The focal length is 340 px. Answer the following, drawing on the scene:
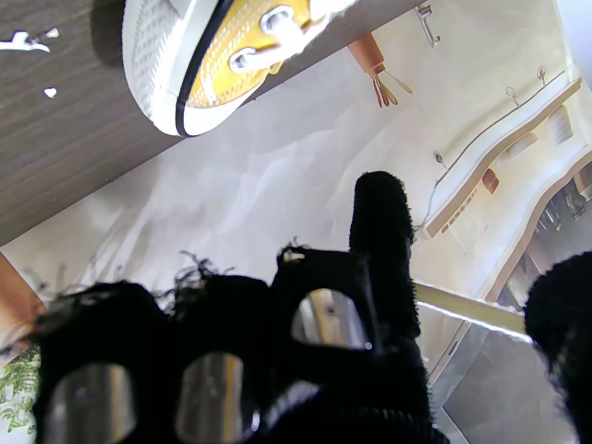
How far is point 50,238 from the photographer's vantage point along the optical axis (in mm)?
351

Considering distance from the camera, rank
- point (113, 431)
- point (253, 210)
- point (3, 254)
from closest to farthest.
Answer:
1. point (113, 431)
2. point (3, 254)
3. point (253, 210)

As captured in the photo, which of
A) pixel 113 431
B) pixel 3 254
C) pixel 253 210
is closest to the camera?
pixel 113 431

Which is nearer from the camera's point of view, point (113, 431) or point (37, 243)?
point (113, 431)

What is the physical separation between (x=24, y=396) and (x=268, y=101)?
475 mm

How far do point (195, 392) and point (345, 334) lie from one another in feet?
0.092

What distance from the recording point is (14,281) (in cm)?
32.7

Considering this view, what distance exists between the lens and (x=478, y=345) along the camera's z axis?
0.630 metres

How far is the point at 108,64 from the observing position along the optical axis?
143mm

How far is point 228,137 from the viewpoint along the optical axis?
1.532ft

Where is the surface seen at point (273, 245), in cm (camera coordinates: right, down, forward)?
(-3.4, 3.4, 49.0)

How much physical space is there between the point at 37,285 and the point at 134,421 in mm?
388

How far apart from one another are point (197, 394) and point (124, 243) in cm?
38.4

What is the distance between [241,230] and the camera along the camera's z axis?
465mm

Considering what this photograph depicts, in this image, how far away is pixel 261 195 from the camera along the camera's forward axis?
0.485m

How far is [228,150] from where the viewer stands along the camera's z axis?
0.465 m

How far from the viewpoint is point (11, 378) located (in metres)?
0.320

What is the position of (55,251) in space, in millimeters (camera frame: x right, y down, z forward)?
(-271, 34, 352)

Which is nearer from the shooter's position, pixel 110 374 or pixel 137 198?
pixel 110 374

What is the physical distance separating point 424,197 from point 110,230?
20.85 inches

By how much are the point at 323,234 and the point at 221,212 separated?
0.552ft

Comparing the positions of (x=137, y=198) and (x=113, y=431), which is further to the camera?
(x=137, y=198)

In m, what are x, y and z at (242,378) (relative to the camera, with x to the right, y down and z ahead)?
(-0.009, 0.027, 0.058)
